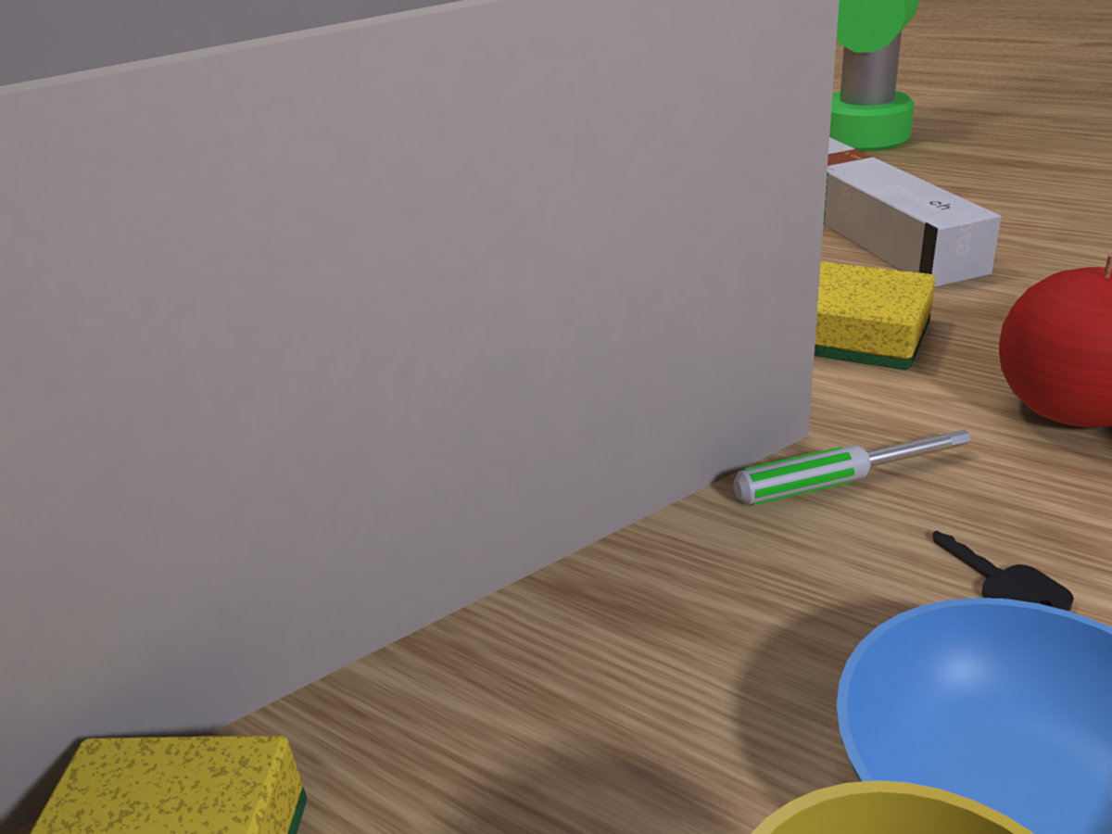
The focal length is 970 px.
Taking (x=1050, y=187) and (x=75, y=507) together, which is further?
(x=1050, y=187)

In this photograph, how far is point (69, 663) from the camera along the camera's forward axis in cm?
30.3

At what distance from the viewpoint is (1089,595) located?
0.368 m

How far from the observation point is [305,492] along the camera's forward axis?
12.81 inches

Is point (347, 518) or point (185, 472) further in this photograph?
point (347, 518)

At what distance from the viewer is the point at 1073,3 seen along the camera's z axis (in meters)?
1.274

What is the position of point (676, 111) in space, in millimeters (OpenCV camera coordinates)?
(43, -109, 347)

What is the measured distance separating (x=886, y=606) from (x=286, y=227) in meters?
0.257

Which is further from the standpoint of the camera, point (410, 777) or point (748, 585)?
point (748, 585)

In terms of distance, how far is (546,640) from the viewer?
0.370 meters

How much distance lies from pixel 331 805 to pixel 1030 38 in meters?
1.171

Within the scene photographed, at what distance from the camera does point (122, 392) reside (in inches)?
10.92

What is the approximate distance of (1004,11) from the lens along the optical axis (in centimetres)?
126.4

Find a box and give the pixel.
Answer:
[907,218]

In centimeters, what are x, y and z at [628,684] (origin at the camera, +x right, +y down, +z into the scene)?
(2.6, 9.6, 34.8)

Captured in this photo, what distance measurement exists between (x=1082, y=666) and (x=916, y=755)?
6.3 cm

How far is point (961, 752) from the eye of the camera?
308 millimetres

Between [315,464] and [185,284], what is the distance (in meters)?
0.076
